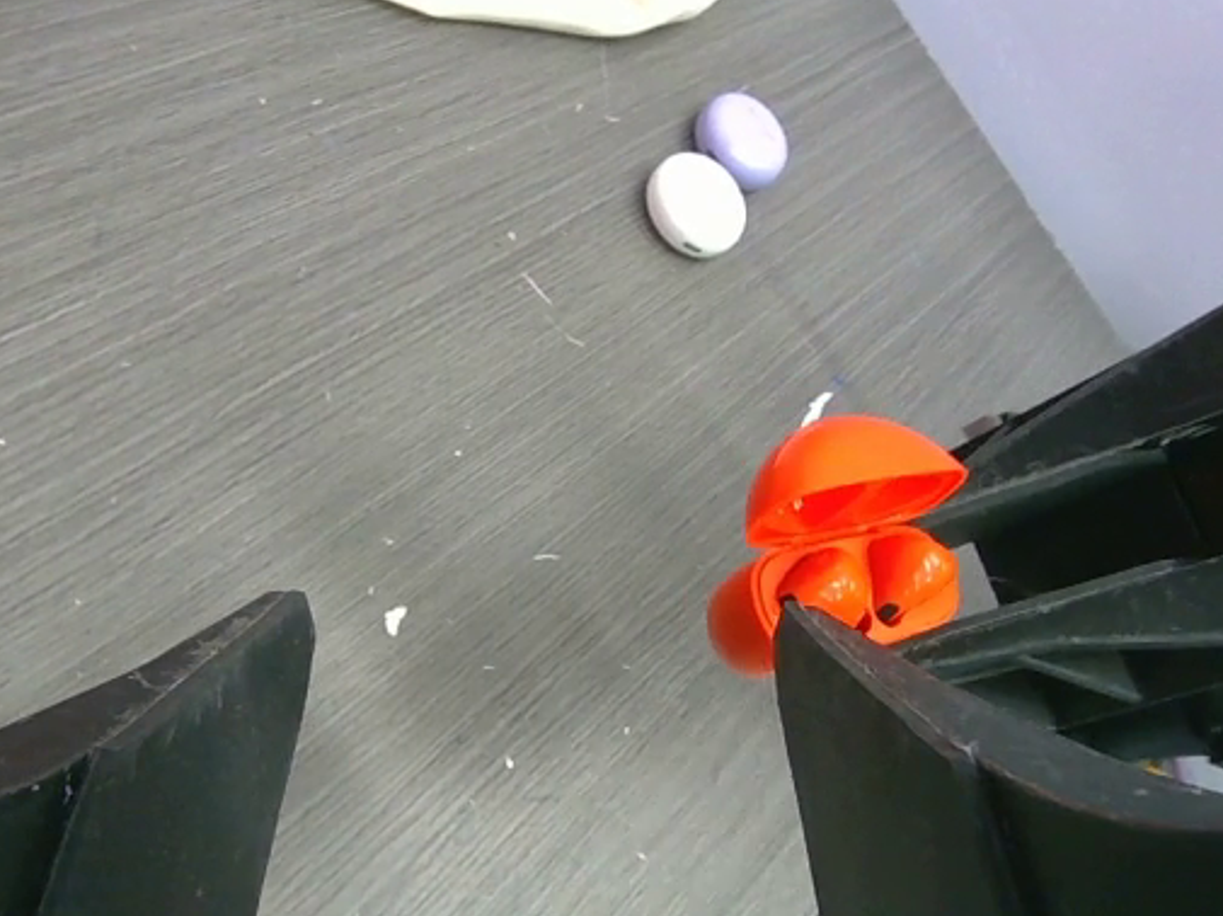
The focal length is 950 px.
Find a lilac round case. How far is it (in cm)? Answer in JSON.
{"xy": [737, 129], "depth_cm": 45.0}
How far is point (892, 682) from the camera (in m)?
0.106
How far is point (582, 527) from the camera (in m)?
0.366
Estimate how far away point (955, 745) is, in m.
0.087
